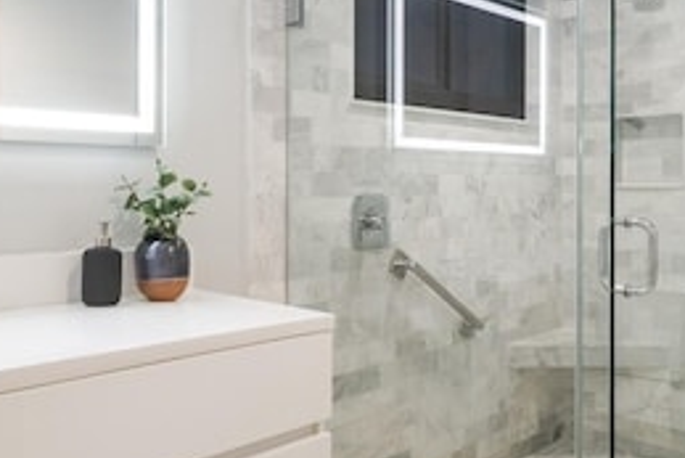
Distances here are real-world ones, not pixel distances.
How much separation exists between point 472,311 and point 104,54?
142cm

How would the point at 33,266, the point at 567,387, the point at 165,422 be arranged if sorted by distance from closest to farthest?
the point at 165,422 → the point at 33,266 → the point at 567,387

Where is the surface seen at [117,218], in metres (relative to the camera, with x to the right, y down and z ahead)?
(-0.54, -0.03, 1.82)

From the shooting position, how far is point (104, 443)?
4.06 feet

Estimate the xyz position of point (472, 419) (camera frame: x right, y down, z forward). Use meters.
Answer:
(0.44, 0.63, 2.61)

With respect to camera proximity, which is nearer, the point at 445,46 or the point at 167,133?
the point at 167,133

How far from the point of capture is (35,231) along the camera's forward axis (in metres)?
1.68

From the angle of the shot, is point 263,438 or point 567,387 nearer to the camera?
point 263,438

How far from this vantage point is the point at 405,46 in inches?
90.8

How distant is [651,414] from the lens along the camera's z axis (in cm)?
214

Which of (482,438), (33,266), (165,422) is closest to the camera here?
(165,422)

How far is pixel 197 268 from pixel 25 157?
528mm

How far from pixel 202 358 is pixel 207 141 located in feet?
2.54

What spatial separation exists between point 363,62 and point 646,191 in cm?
89

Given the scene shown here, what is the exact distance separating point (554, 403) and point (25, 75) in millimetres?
1669

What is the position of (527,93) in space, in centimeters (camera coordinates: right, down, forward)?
(55, -41, 224)

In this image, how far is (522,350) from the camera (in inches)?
97.6

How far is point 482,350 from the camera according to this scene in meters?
2.57

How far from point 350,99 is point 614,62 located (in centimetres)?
77

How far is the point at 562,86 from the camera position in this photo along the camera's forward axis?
6.52 feet

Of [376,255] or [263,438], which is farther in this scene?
[376,255]

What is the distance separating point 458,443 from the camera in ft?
8.50

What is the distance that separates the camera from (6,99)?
1626 millimetres
